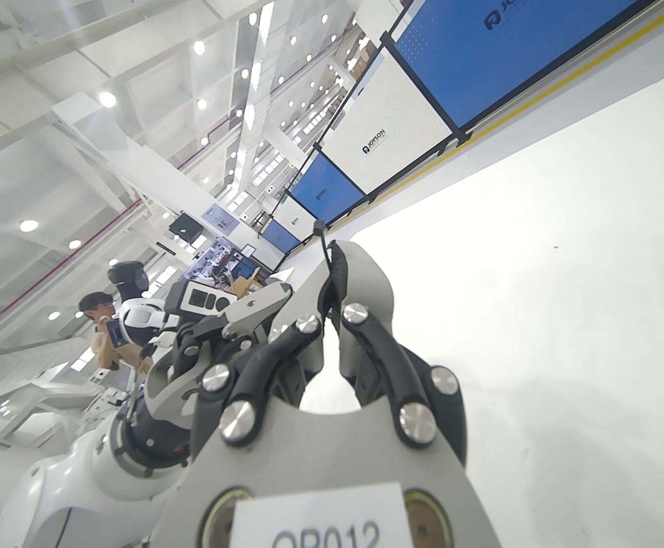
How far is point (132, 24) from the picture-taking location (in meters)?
2.886

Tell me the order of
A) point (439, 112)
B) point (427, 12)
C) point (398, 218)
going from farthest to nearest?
1. point (439, 112)
2. point (427, 12)
3. point (398, 218)

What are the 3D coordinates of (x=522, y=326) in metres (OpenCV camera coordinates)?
(0.157, 0.063, 0.208)

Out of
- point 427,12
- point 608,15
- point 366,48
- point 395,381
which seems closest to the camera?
point 395,381

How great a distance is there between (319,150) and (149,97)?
121.55 inches

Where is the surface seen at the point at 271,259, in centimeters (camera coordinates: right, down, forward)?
(-149.6, 5.7, 448.7)

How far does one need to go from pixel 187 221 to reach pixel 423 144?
391.1 centimetres

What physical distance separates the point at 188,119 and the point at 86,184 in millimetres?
1987

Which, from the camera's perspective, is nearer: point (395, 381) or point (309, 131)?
point (395, 381)

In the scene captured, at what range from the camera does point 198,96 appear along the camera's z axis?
166.05 inches

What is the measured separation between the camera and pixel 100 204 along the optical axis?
414.7 centimetres

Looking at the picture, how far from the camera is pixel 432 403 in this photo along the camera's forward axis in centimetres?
6.5

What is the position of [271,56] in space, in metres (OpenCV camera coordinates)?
(-1.490, -3.910, 4.503)

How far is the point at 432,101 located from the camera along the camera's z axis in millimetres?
1888

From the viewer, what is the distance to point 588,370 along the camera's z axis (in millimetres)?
159

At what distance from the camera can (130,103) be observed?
11.246ft

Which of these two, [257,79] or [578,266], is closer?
[578,266]

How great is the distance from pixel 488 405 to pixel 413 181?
2509mm

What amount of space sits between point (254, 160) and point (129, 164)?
116.41 inches

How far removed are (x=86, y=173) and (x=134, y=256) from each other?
2028 millimetres

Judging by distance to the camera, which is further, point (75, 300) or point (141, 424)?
point (75, 300)

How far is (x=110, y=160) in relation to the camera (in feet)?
10.503

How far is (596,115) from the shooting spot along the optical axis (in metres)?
0.289
